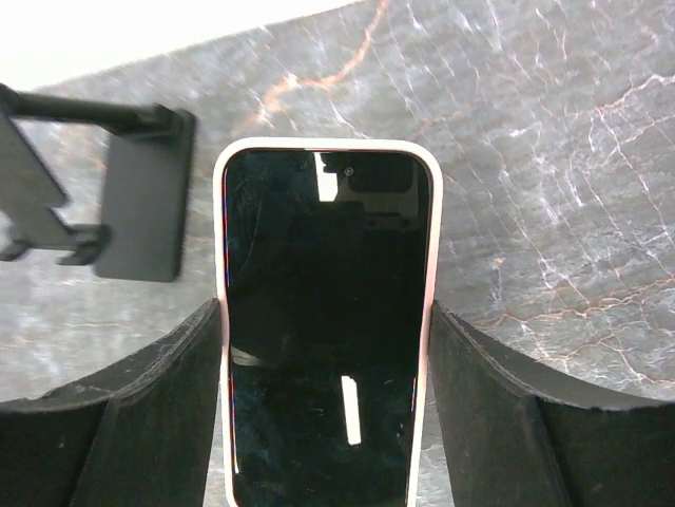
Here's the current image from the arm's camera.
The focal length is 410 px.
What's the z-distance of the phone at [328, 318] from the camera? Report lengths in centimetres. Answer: 14.2 cm
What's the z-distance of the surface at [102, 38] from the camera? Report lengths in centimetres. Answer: 32.2 cm
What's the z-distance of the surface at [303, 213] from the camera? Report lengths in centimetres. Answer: 13.6 cm
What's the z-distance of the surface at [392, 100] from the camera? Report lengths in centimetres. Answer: 22.8 cm
